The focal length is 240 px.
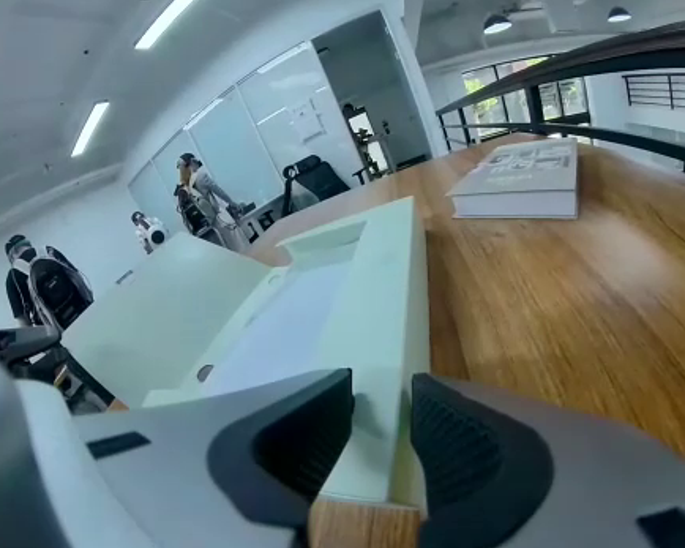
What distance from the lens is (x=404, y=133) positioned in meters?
4.831

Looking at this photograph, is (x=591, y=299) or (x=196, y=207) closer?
(x=591, y=299)

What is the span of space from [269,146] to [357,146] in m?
1.177

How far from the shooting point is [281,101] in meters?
2.522

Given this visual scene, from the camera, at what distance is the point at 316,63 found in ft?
7.198

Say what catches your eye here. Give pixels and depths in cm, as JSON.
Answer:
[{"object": "book", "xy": [515, 177], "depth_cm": 25.1}]

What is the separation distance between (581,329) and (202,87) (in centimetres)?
414.5

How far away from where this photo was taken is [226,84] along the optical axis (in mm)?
2488

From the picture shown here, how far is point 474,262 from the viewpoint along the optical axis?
227mm

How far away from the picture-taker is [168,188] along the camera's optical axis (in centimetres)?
351.5

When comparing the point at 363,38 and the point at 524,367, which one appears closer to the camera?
the point at 524,367

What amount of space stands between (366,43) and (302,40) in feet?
9.150

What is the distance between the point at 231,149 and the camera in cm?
297.7

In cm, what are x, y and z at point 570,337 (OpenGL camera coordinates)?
(15.2, -4.7, -11.4)

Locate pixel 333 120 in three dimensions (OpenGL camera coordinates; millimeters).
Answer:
(-157, 1842, -2543)

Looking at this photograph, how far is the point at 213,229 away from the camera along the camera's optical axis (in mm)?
2314

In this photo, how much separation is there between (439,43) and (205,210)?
211.25 inches

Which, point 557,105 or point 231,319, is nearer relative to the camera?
point 231,319
